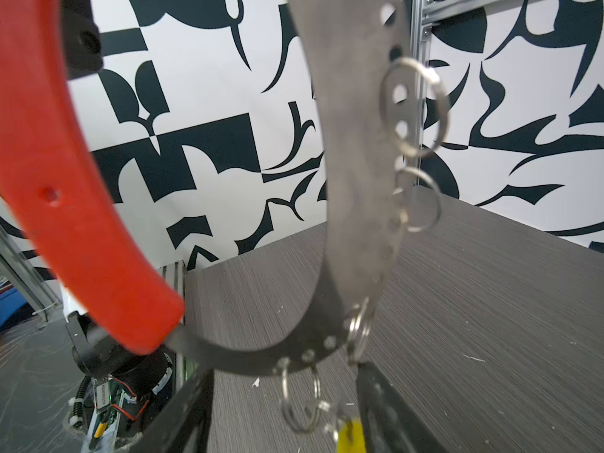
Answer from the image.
distance between pixel (484, 127) and pixel (148, 46) (cm):
73.4
pixel (296, 236) depth (cm):
66.2
measured depth of pixel (148, 46) (cm):
46.6
measured depth of pixel (177, 377) (cm):
36.8
pixel (91, 352) depth (cm):
27.0
estimated depth of pixel (259, 111) (cm):
59.4
pixel (484, 127) distance from lens (cm):
61.6
pixel (296, 236) → pixel (91, 352) length (cm):
46.2
